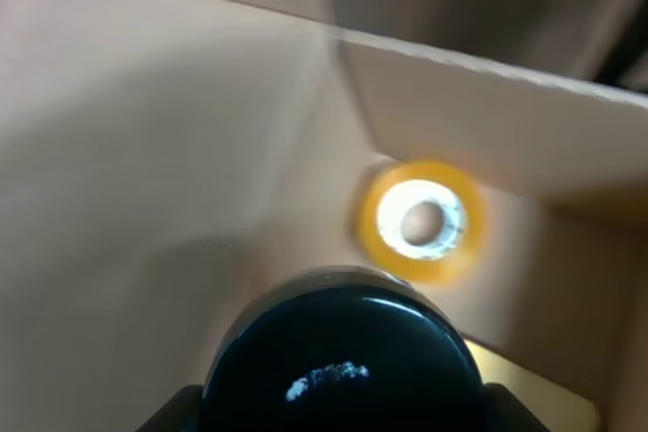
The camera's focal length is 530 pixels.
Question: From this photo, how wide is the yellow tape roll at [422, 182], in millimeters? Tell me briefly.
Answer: The breadth of the yellow tape roll at [422, 182] is about 58 mm.

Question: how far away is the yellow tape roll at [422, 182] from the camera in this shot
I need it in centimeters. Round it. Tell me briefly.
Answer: The distance from the camera to the yellow tape roll at [422, 182] is 25 cm.

